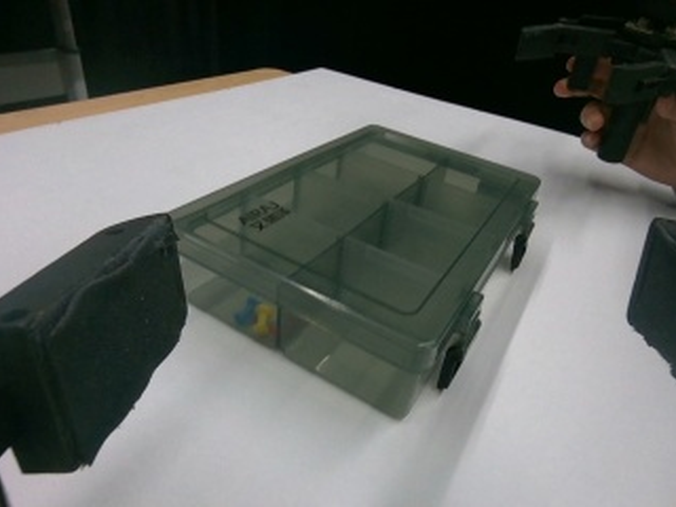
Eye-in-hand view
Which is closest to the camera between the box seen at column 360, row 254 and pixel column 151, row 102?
box seen at column 360, row 254
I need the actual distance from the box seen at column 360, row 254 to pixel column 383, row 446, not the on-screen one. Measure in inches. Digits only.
3.3
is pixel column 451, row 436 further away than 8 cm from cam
yes
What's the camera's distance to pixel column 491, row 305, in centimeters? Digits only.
25.3
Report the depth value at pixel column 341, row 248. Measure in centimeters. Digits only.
21.6
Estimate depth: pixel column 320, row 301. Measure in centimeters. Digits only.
17.4
